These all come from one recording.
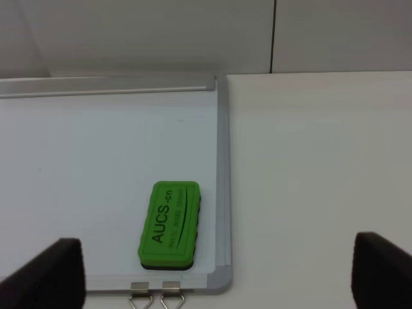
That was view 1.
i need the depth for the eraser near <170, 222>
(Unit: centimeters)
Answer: ~42.4 centimetres
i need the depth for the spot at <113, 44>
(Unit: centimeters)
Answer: ~63.6 centimetres
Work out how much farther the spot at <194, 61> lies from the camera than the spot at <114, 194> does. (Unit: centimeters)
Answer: ~16.6 centimetres
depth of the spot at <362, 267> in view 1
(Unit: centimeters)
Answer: ~11.2 centimetres
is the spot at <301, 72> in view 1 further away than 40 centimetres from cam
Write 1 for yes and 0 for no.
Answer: 1
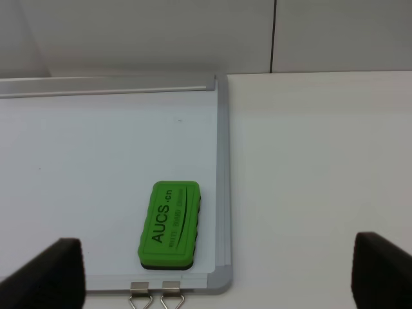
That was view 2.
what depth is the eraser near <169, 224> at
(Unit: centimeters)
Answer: ~42.3 centimetres
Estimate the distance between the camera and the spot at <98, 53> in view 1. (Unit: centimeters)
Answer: ~64.8 centimetres
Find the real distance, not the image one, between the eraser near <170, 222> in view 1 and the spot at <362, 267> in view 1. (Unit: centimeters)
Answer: ~32.6 centimetres
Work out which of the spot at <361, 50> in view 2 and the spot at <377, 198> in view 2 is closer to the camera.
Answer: The spot at <377, 198> in view 2
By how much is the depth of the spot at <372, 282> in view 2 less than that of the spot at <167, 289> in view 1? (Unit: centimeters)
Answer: 28.7 centimetres
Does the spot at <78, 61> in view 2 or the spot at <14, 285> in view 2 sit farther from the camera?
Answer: The spot at <78, 61> in view 2
